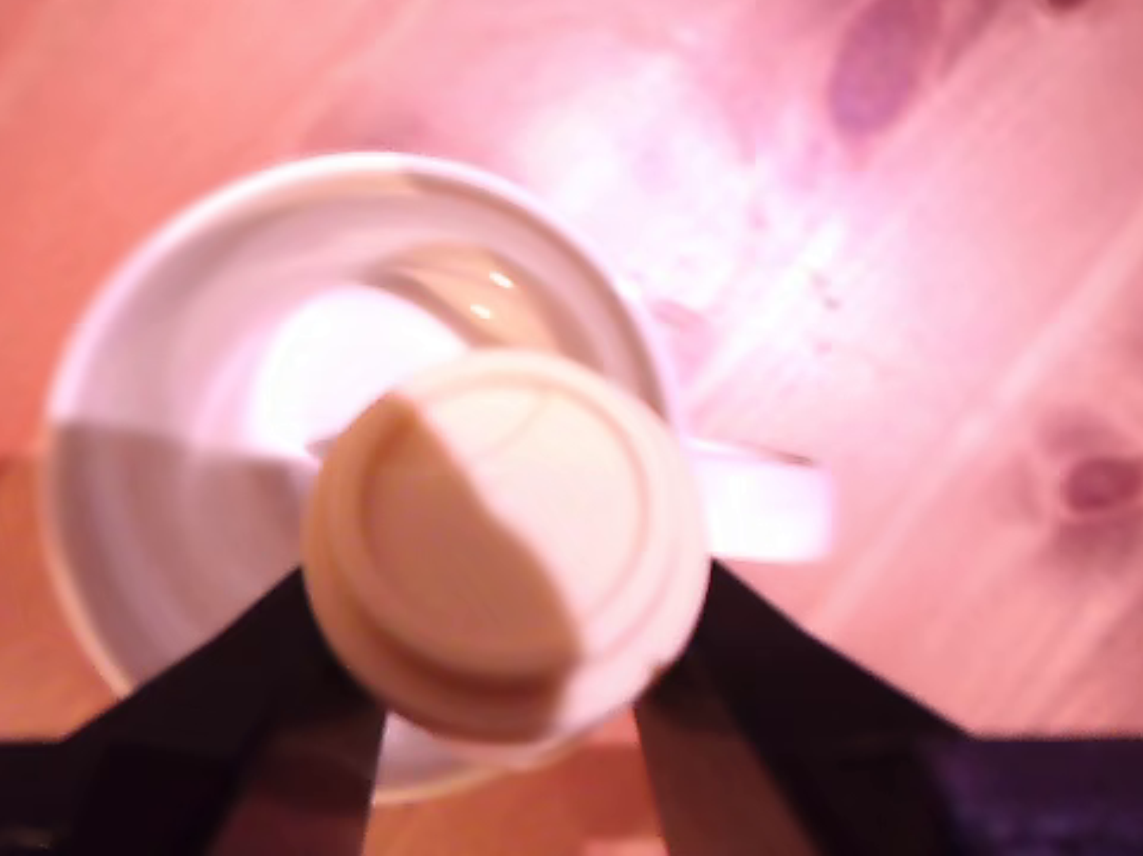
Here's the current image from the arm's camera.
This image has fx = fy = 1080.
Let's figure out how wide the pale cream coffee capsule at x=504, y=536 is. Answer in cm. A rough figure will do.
3 centimeters.

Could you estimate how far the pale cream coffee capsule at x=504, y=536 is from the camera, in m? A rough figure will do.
0.08 meters.

